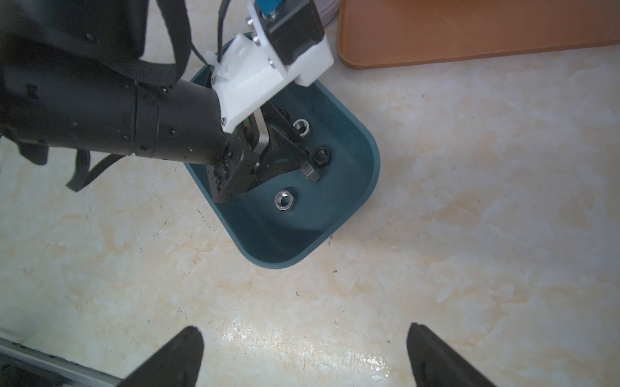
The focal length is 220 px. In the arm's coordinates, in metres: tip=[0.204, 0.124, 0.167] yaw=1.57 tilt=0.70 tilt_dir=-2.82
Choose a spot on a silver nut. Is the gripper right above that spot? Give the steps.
Silver nut: at (285, 199)
Where the gripper would land: (342, 282)
Offset right in the picture ≈ -0.070 m
Offset up in the picture ≈ 0.091 m
Picture right, in the arm's axes = (cos(yaw), sin(yaw)) = (cos(1.57), sin(1.57)) = (0.001, 1.000)
Picture up, in the arm's axes = (-sin(yaw), cos(yaw)) = (-1.000, 0.001)
Move = offset right × picture right + offset up × picture up = -0.070 × (0.001, 1.000) + 0.091 × (-1.000, 0.001) = (-0.091, -0.070) m
New position = tip + move = (0.204, 0.124) + (-0.091, -0.070) = (0.113, 0.054) m
Length of the move = √((-0.091)² + (-0.070)²) = 0.115 m
Lined up (within 0.02 m)? 0.115 ≥ 0.02, so no
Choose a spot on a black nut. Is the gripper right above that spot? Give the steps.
Black nut: at (321, 156)
Where the gripper would land: (342, 282)
Offset right in the picture ≈ -0.021 m
Offset up in the picture ≈ 0.138 m
Picture right, in the arm's axes = (cos(yaw), sin(yaw)) = (cos(1.57), sin(1.57)) = (0.001, 1.000)
Picture up, in the arm's axes = (-sin(yaw), cos(yaw)) = (-1.000, 0.001)
Move = offset right × picture right + offset up × picture up = -0.021 × (0.001, 1.000) + 0.138 × (-1.000, 0.001) = (-0.138, -0.021) m
New position = tip + move = (0.204, 0.124) + (-0.138, -0.021) = (0.066, 0.103) m
Length of the move = √((-0.138)² + (-0.021)²) = 0.140 m
Lined up (within 0.02 m)? 0.140 ≥ 0.02, so no
